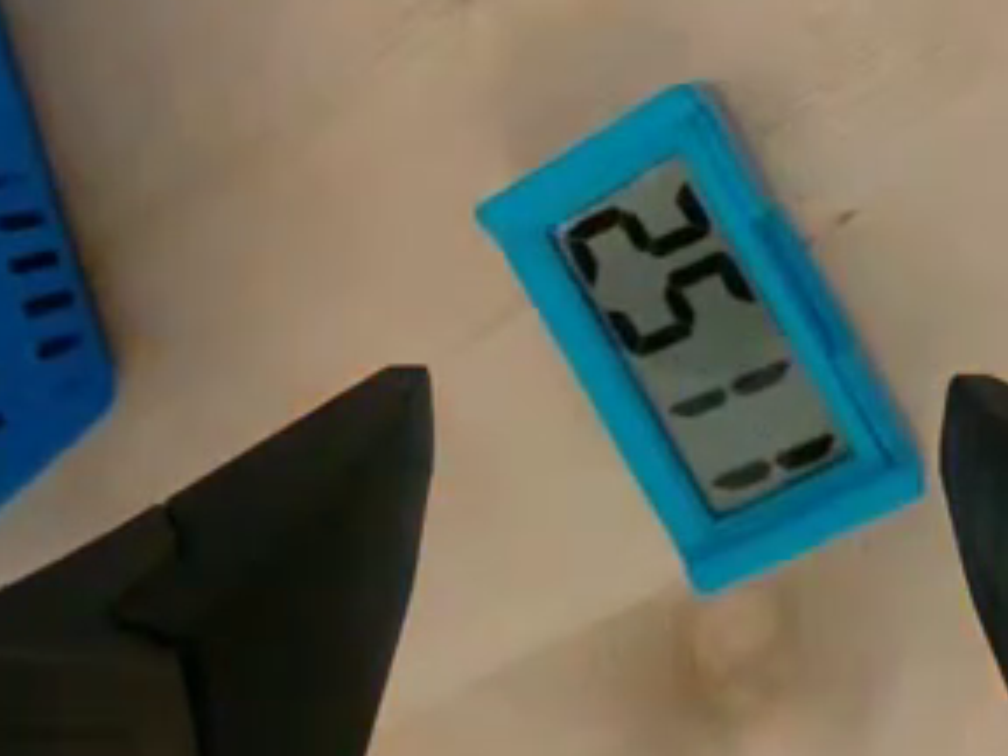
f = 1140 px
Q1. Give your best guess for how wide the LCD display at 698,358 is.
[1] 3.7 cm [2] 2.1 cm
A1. 1

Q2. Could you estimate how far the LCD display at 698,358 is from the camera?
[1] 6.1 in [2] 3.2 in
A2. 1

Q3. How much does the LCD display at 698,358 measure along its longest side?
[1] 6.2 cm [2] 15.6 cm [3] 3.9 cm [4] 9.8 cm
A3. 1

